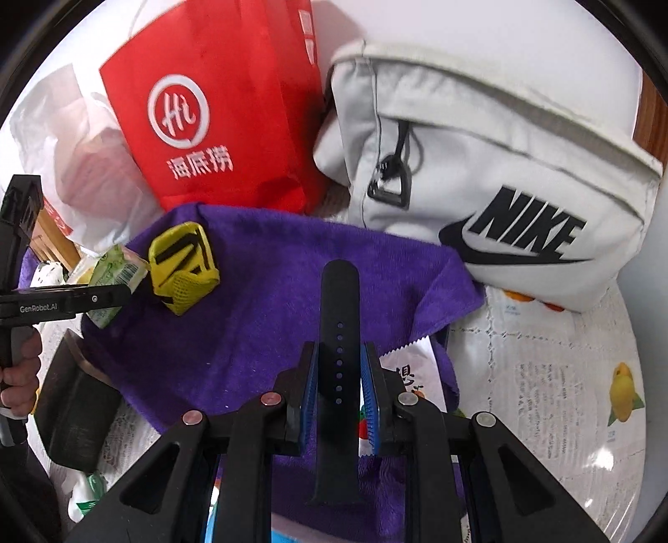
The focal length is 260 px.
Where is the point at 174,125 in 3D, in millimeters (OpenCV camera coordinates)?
(-167, -161, 184)

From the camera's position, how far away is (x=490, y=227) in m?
0.154

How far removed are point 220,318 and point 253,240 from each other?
8.9cm

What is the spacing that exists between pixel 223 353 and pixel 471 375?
19.0cm

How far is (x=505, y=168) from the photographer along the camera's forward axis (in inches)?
5.10

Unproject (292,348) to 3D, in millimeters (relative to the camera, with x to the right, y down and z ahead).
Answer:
(-35, 48, 186)

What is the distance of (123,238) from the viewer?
27.1cm

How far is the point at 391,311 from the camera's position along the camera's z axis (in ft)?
0.640

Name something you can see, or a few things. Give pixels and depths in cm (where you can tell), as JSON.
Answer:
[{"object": "black watch strap", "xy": [339, 317], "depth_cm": 12.1}, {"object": "grey Nike bag", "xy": [501, 188], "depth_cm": 13.6}, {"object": "yellow pouch", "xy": [184, 267]}, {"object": "tablecloth", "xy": [564, 376]}, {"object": "dark box", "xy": [75, 401]}, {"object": "tissue pack", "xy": [117, 271]}]

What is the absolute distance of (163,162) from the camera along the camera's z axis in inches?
8.87

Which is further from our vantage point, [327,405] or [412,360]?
[412,360]

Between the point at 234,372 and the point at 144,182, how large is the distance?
30.9cm

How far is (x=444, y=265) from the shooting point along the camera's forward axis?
18.4 centimetres

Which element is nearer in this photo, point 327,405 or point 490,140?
point 327,405

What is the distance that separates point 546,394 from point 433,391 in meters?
0.116

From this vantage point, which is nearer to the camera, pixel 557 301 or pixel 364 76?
pixel 364 76

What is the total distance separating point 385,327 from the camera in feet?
0.620

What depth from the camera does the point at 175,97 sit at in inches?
6.25
